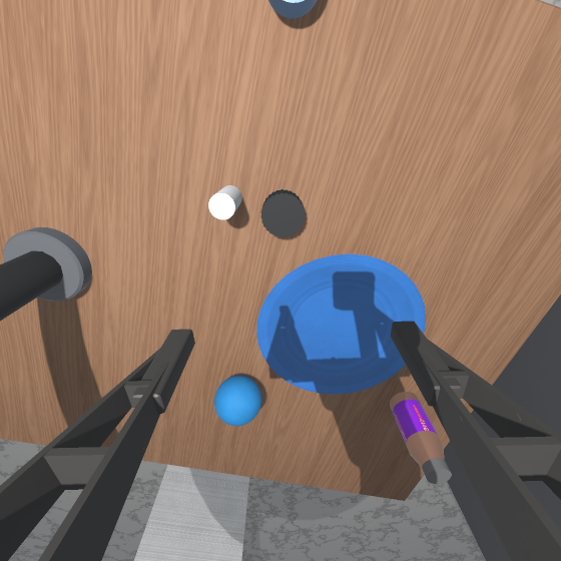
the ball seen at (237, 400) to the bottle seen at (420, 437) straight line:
0.246 metres
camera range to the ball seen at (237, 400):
0.380 metres
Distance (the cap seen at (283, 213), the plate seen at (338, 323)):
0.171 metres
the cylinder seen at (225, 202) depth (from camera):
0.271 metres
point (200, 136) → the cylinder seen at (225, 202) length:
0.085 metres
